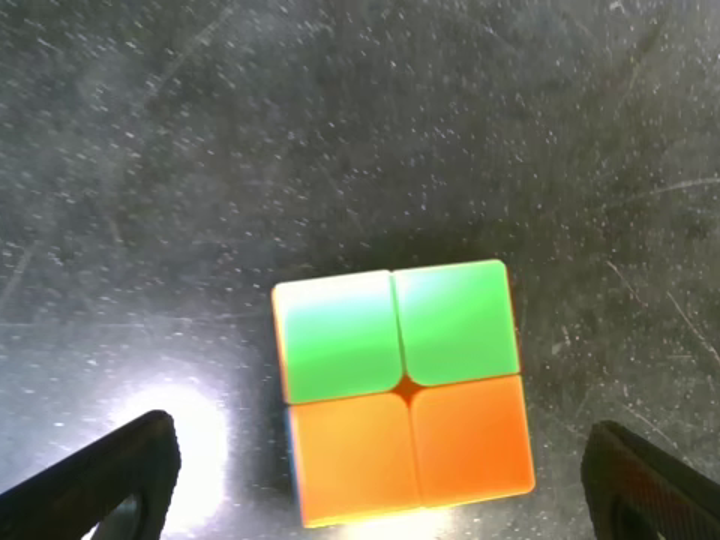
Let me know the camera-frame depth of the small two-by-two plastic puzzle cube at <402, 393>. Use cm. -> 10 cm
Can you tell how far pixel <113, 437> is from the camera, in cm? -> 8 cm
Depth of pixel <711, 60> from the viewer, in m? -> 0.16 m
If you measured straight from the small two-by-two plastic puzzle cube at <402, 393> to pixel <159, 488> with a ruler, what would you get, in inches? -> 2 in
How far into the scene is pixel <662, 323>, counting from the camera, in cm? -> 15 cm
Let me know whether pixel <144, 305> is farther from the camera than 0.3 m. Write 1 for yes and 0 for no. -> 0
